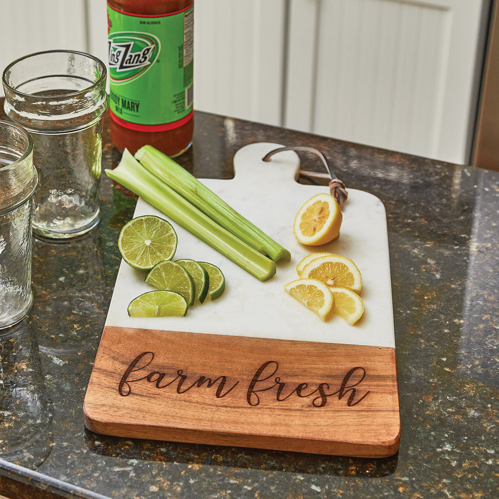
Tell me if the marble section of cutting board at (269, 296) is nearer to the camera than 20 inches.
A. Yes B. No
B. No
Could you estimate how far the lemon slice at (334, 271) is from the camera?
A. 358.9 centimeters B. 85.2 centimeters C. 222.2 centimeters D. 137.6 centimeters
B. 85.2 centimeters
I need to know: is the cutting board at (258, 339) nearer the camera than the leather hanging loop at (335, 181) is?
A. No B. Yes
B. Yes
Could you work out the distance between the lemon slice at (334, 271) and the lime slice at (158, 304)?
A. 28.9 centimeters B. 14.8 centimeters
B. 14.8 centimeters
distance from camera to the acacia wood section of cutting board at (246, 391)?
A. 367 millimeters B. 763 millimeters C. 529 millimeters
B. 763 millimeters
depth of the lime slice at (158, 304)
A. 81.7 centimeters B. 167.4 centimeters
A. 81.7 centimeters
